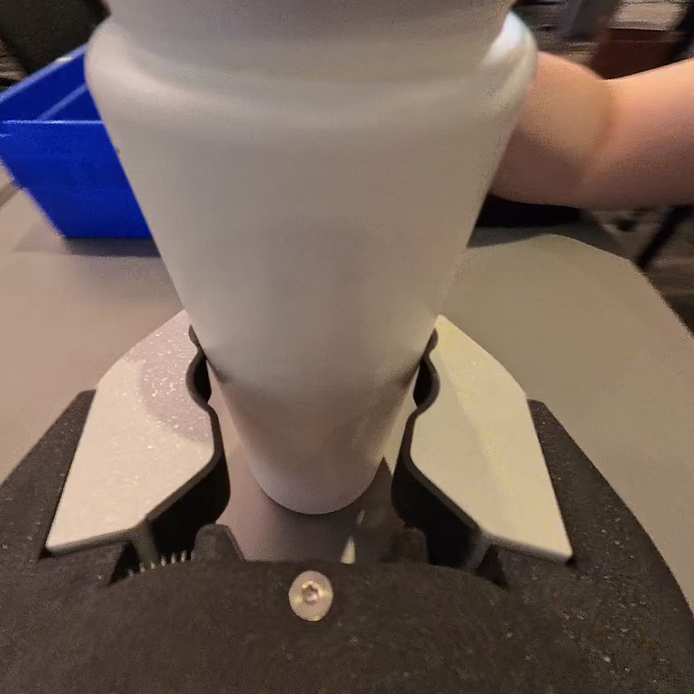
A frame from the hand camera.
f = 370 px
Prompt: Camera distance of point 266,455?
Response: 12.7 cm

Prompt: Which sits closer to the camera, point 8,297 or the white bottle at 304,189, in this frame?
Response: the white bottle at 304,189

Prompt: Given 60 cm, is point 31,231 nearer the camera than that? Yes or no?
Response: yes

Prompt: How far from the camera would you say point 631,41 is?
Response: 236.9 cm

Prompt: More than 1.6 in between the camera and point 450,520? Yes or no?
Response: yes

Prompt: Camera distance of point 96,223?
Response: 30.0 cm

